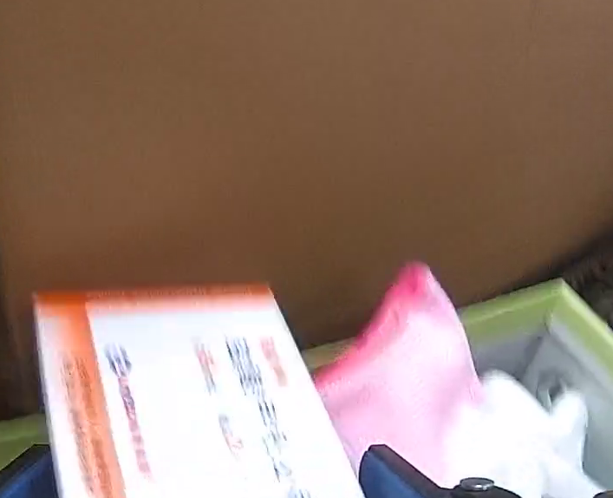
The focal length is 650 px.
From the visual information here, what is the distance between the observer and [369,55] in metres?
0.218

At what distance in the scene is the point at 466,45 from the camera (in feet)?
0.824

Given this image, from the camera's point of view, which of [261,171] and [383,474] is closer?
[383,474]

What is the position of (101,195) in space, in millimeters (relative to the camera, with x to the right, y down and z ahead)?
(-57, -15, 174)

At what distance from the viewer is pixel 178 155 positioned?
18.5cm

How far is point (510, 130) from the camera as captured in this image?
30.3cm

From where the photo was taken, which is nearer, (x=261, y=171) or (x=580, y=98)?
(x=261, y=171)

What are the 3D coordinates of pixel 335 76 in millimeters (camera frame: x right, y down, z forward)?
(10, -58, 212)

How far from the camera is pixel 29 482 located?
0.359ft

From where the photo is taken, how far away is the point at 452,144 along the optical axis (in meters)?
0.276

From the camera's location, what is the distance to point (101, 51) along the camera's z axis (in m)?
0.154

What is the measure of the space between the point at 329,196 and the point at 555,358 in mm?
116

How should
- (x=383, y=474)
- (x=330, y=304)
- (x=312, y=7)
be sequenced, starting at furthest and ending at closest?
(x=330, y=304) → (x=312, y=7) → (x=383, y=474)

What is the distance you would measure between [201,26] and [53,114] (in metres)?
0.048

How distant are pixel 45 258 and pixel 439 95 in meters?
0.165

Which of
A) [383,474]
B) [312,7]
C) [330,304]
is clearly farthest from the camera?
[330,304]

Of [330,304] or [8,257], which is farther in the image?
[330,304]

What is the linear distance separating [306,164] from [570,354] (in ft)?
0.432

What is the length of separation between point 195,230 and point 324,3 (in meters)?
0.083

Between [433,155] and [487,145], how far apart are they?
4.2cm

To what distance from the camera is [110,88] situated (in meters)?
0.161

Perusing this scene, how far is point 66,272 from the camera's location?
6.98 inches

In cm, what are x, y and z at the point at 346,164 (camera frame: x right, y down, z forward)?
(1.5, -3.1, 23.6)
